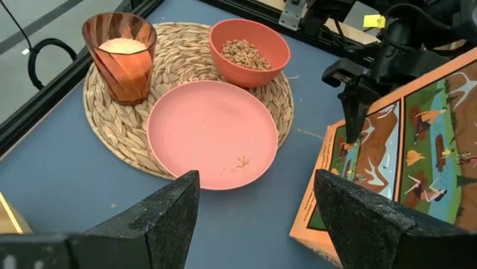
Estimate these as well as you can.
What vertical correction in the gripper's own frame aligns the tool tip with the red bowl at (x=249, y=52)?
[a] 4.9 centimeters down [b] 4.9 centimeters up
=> b
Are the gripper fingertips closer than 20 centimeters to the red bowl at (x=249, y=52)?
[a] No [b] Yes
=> a
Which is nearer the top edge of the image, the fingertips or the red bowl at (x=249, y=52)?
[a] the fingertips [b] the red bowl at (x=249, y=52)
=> b
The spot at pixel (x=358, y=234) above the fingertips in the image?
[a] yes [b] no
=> b
